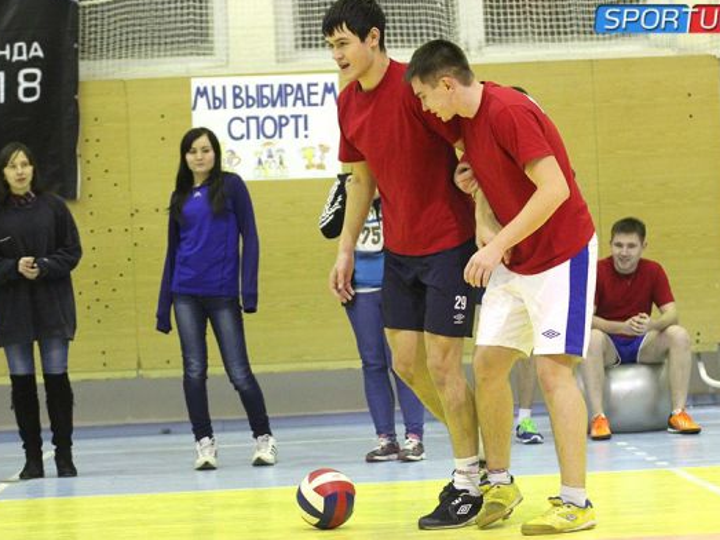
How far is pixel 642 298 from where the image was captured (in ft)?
43.1

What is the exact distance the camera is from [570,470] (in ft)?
23.4

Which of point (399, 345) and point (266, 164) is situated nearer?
point (399, 345)

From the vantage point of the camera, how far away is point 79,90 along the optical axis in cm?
1574

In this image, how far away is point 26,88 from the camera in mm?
15670

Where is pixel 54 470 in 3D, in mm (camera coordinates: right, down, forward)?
(-1830, 1199, 11936)

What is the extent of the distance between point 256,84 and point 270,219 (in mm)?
1073

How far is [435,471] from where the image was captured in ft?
34.4

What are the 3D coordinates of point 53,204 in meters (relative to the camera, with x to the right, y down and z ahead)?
(-1.78, -0.38, 11.57)

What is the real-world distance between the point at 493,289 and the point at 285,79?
8.48 meters

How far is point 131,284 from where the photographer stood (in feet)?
51.7

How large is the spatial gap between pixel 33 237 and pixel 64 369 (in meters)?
0.78

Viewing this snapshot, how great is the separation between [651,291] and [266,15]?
4283 millimetres

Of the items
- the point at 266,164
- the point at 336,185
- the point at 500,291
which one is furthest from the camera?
the point at 266,164

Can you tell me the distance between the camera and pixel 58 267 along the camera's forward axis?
36.9ft

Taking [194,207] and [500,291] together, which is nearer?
[500,291]

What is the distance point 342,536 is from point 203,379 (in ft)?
14.0

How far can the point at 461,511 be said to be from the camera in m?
7.60

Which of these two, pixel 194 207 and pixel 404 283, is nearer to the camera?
pixel 404 283

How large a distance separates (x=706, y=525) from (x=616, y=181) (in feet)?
29.3

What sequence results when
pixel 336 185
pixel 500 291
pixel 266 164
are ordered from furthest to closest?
pixel 266 164
pixel 336 185
pixel 500 291

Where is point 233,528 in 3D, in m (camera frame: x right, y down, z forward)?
(-0.51, 1.04, 7.99)

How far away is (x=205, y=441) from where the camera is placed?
11.6m
